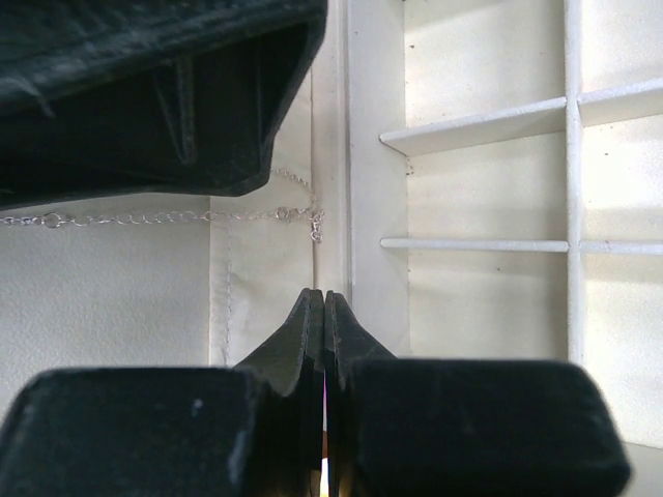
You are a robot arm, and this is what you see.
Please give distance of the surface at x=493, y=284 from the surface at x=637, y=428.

8.0 cm

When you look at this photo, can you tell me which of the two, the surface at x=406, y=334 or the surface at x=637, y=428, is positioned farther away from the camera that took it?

the surface at x=406, y=334

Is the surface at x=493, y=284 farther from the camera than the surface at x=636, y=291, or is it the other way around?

the surface at x=493, y=284

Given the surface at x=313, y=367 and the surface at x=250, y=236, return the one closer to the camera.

the surface at x=313, y=367

